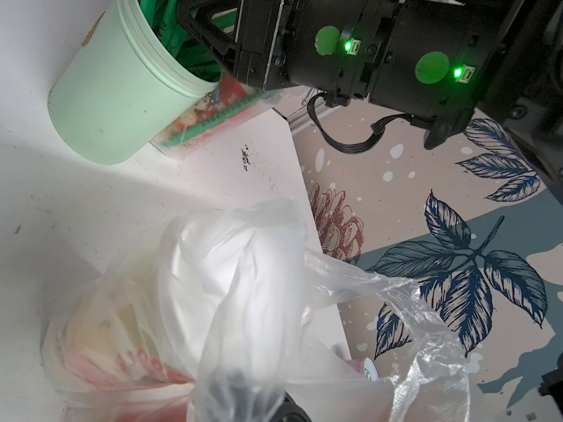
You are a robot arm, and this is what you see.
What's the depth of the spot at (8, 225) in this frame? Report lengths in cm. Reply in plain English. The spot at (8, 225) lies at roughly 21.1 centimetres from the camera.
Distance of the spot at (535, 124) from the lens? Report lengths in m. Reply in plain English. From where the picture was taken, the spot at (535, 124) is about 0.174 metres away.
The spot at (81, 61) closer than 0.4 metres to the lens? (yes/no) Yes.
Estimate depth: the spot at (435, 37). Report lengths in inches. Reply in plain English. The z-distance from the camera to the spot at (435, 37) is 7.0 inches.
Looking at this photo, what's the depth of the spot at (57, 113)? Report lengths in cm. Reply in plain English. The depth of the spot at (57, 113) is 26.7 centimetres.
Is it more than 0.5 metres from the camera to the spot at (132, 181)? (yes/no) No.
